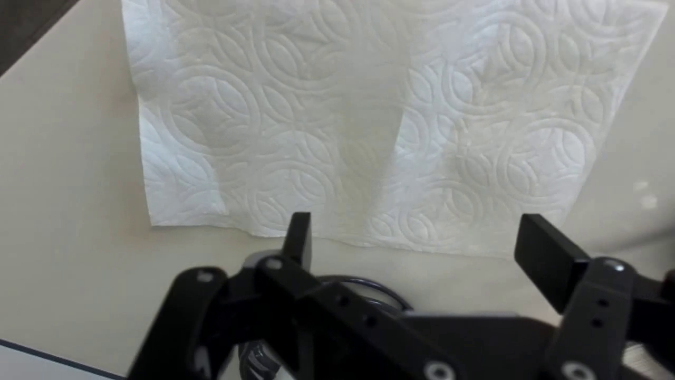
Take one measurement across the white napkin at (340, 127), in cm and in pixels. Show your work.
Physical span: about 28.5 cm
Edges: (140, 127), (609, 127)
Span in pixels = 609 - 140 = 469 px
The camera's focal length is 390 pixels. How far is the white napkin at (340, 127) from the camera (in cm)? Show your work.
Distance = focal length * physical span / span in pixels = 390 * 28.5 / 469 = 23.7 cm
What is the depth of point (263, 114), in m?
0.232
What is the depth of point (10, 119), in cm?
23.6
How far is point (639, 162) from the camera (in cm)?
24.6
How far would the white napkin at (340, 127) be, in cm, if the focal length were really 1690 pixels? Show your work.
Distance = focal length * physical span / span in pixels = 1690 * 28.5 / 469 = 102.7 cm
